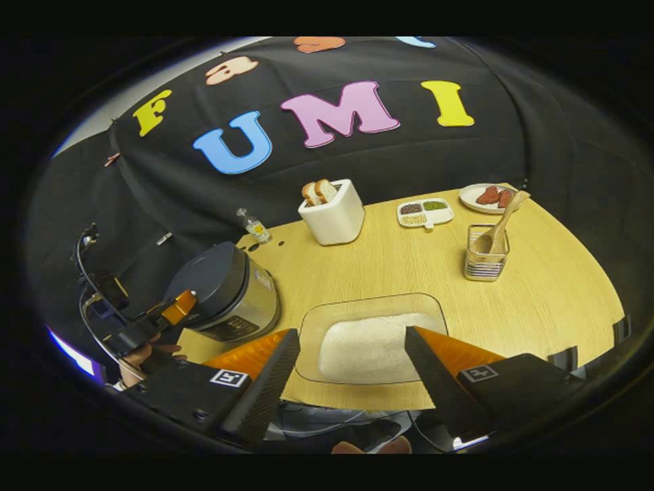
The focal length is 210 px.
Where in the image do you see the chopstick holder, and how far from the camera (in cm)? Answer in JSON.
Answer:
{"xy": [485, 262], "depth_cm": 28.4}

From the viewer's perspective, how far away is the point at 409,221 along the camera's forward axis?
1.836 ft

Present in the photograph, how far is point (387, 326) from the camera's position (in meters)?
0.33

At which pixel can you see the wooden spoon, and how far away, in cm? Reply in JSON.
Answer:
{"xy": [498, 232], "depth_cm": 25.7}

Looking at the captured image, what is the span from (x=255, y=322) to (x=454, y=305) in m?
0.39

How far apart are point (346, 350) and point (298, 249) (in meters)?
0.44

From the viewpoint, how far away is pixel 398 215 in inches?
23.75

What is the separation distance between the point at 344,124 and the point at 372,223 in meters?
0.42

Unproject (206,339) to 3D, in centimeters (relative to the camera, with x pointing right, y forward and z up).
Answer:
(-39.6, 49.6, -32.1)

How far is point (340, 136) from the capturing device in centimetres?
63.9

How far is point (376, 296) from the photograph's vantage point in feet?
1.36

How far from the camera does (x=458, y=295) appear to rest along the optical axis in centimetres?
32.1

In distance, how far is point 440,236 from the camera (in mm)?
469

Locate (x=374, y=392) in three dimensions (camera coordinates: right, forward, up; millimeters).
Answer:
(70, 241, -267)

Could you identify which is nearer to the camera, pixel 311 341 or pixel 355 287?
pixel 311 341

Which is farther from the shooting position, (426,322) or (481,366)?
(426,322)

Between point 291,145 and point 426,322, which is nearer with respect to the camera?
point 426,322

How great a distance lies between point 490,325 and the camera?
0.778 feet

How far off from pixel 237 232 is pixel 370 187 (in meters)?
0.75
